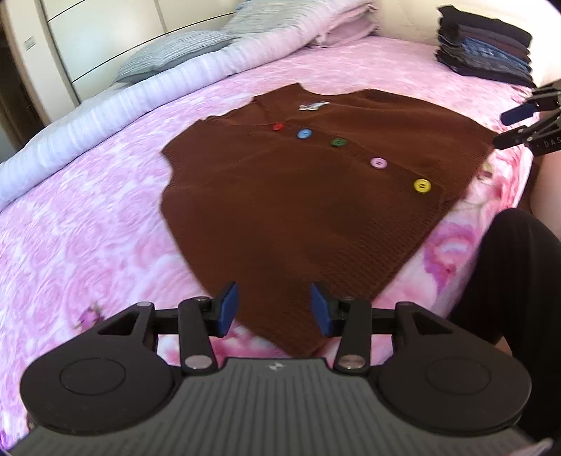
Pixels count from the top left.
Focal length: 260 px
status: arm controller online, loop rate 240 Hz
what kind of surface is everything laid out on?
A bed with a pink and white floral cover.
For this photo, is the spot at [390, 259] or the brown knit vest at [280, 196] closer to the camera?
the spot at [390, 259]
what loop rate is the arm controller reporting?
It's reporting 240 Hz.
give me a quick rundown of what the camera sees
A brown garment with a row of different colored buttons is spread out on a bed with pink floral bedding. There are pillows and a white bolster toward the back, and a stack of dark folded fabric at the upper right. A black gripper is at the bottom of the view, and part of another dark gripper or arm comes in from the right.
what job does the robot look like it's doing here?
It looks like it's handling or folding a piece of clothing.
